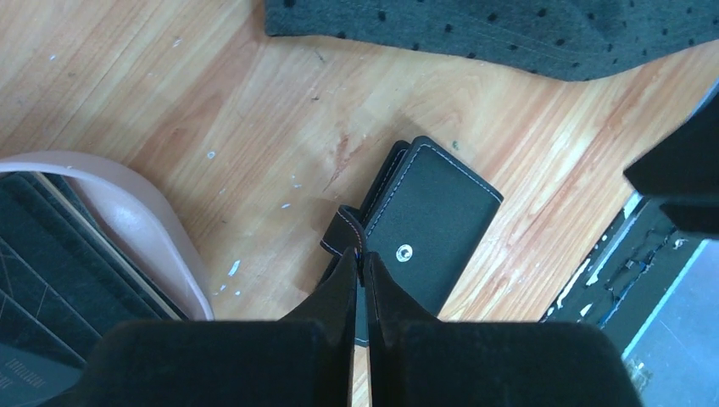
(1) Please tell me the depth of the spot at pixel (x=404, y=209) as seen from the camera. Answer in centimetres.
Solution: 17.4
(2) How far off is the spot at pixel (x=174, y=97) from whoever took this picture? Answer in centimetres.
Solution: 14.6
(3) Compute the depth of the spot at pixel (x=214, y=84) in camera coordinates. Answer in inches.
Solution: 5.9
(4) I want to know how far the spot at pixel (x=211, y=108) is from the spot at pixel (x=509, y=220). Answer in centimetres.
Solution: 18.5
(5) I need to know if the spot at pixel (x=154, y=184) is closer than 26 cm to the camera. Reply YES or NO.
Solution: YES
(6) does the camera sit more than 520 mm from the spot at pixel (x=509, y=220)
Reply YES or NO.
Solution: NO
